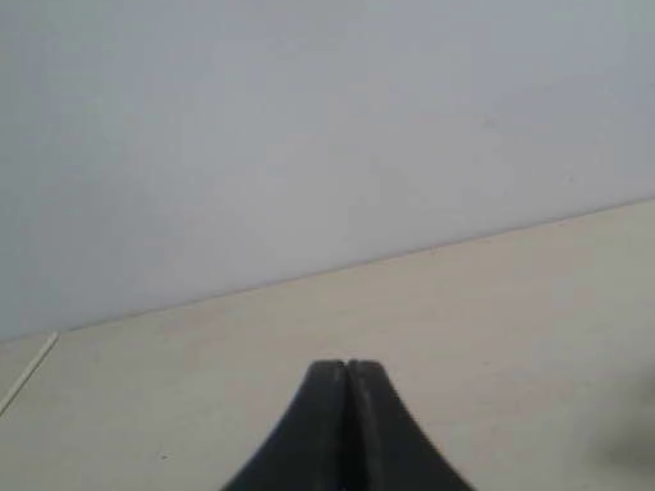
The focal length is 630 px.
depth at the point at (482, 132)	62.9 centimetres.
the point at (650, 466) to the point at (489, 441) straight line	9.2 centimetres.
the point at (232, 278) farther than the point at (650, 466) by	34.7 centimetres.
